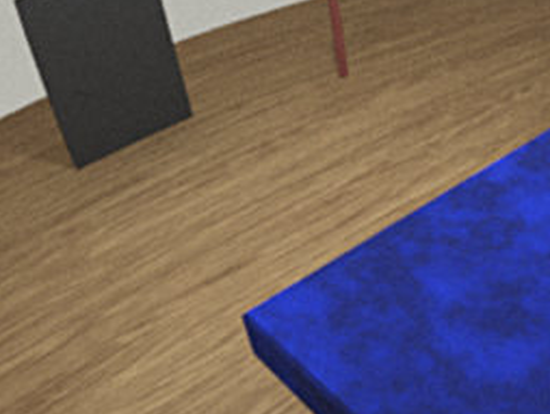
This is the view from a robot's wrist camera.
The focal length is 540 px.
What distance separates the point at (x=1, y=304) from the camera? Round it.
~170 centimetres
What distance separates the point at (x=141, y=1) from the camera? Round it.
~239 centimetres
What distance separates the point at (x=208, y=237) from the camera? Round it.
~178 centimetres
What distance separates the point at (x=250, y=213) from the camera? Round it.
~186 centimetres
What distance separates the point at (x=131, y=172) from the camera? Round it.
~235 centimetres
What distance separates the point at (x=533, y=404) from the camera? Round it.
~17 centimetres
